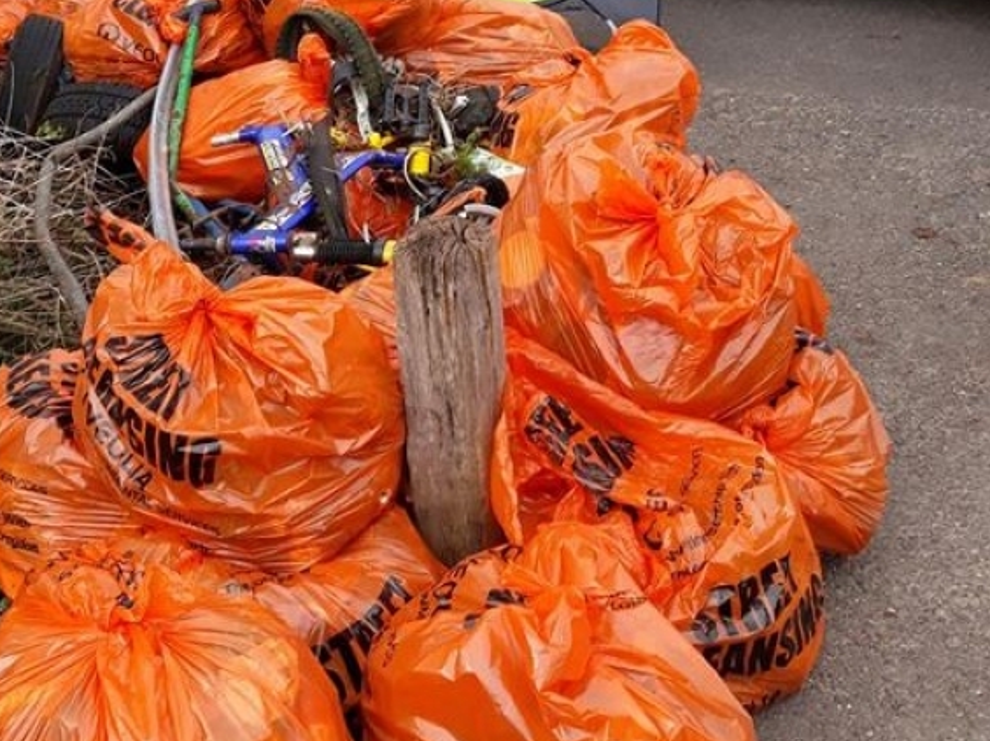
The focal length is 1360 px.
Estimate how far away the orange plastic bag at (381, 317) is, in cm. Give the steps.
Endpoints: (341, 290), (398, 370)
True size ≈ 21.3 cm
Size in the image = √((398 − 341)² + (370 − 290)²) = 98 px
Distance from the camera = focal length × true size / size in the image = 1360 × 21.3 / 98 = 295.6 cm
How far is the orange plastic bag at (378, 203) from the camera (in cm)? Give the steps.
Endpoints: (378, 171), (378, 238)
True size ≈ 18.0 cm
Size in the image = 238 − 171 = 67 px
Distance from the camera = focal length × true size / size in the image = 1360 × 18.0 / 67 = 365.4 cm
